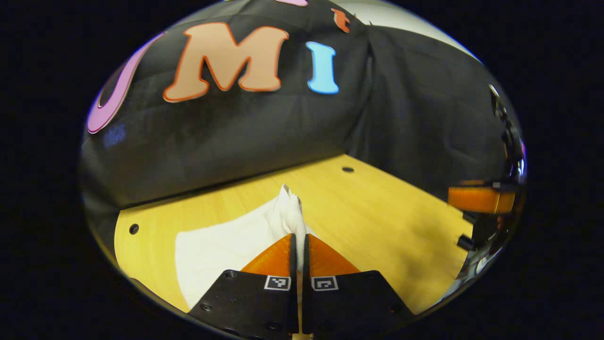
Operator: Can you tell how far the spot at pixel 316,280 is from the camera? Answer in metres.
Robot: 0.064 metres
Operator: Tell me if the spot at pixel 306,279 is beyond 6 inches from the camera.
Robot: nope
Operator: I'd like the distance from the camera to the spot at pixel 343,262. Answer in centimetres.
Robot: 8.7 centimetres
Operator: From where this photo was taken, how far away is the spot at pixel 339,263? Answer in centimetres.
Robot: 8.7 centimetres
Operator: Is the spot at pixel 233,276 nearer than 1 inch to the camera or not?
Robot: nope
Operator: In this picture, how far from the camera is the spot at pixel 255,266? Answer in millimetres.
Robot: 81 millimetres
